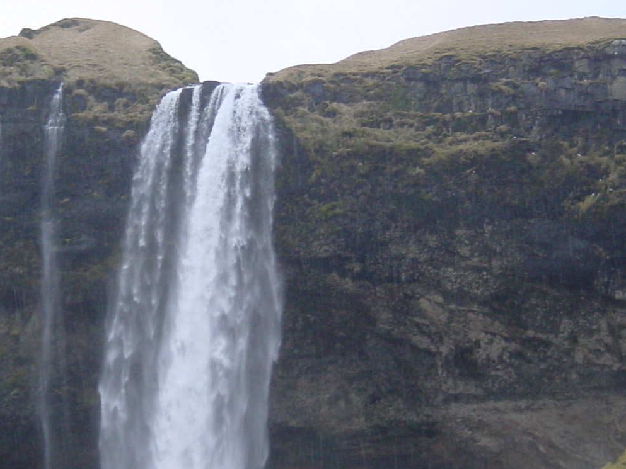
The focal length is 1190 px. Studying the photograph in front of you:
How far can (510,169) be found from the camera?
180 feet

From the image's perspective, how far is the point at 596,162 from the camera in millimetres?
54518

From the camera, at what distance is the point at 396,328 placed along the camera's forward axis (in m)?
54.3

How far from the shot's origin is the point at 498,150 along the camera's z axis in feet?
180

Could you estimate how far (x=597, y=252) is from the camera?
53787mm

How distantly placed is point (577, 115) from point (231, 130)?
52.2 feet

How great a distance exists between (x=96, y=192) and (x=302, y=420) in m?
14.4

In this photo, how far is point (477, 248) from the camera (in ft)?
178

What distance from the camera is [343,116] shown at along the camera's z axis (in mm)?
57957

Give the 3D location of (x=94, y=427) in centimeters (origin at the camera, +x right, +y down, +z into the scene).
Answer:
(-1011, 895, 5415)

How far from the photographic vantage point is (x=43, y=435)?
179ft

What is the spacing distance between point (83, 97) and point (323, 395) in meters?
18.7

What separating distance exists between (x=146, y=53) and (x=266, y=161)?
15.4 m

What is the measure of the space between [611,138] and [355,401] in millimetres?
16649

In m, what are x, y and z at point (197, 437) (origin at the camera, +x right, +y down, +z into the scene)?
(-5.04, 8.92, 51.42)

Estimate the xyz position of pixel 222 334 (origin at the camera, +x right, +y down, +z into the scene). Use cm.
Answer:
(-406, 449, 5285)

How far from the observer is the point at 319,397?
2150 inches

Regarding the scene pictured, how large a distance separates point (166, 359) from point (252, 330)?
4097 mm
